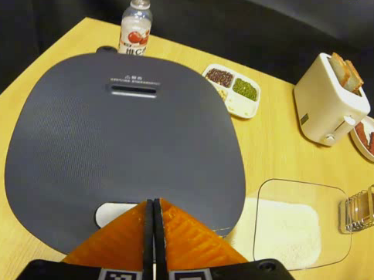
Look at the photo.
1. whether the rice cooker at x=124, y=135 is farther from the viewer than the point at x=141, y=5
No
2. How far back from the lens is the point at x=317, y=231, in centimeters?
40 centimeters
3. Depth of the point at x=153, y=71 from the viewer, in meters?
0.23 meters
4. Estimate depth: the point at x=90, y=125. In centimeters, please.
18 centimeters
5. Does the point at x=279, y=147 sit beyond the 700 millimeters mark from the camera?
No
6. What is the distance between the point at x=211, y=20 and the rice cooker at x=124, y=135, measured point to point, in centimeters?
62 centimeters
